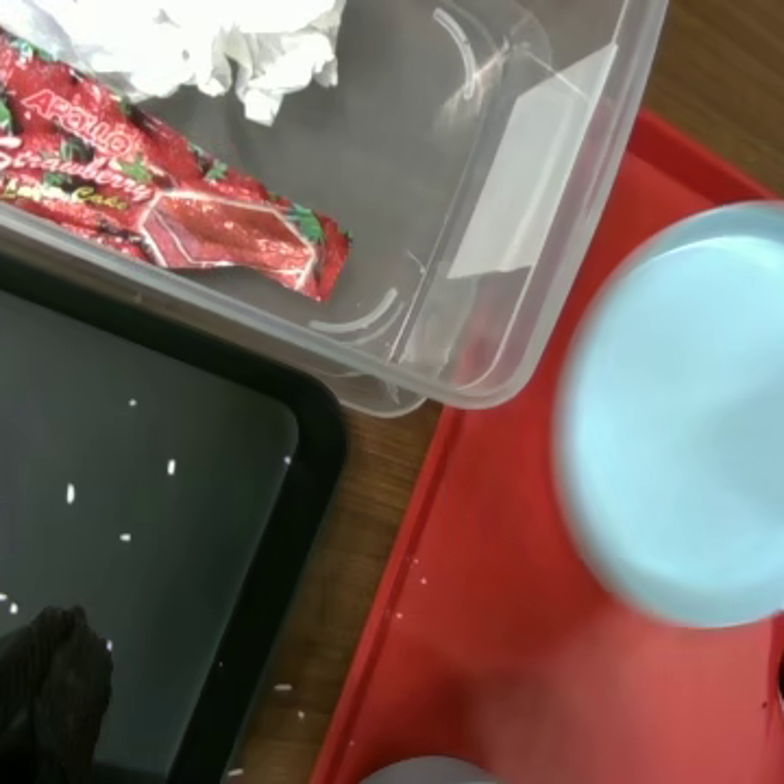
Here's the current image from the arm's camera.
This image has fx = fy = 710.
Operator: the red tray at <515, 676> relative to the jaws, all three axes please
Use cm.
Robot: right 3.2 cm / down 18.1 cm / forward 15.8 cm
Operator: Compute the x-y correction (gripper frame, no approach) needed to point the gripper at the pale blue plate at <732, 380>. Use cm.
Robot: right 13.9 cm / down 7.1 cm
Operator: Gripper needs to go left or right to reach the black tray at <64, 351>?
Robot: left
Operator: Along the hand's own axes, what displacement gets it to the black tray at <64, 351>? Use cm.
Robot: left 13.3 cm / down 2.3 cm / forward 15.7 cm
